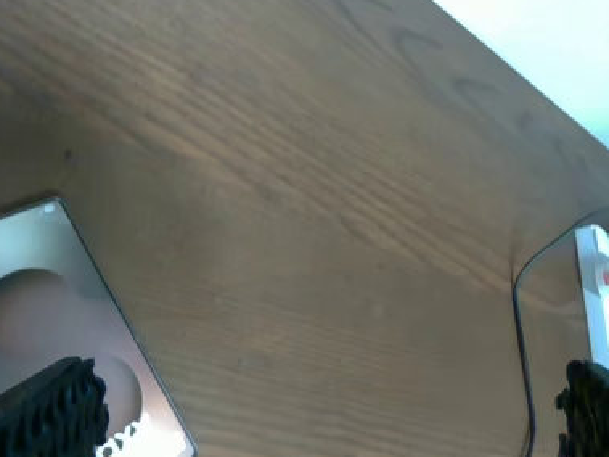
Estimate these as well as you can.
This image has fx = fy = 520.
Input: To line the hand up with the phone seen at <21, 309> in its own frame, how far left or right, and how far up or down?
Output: Left by 16 cm, down by 9 cm.
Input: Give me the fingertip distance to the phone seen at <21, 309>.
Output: 23 cm.
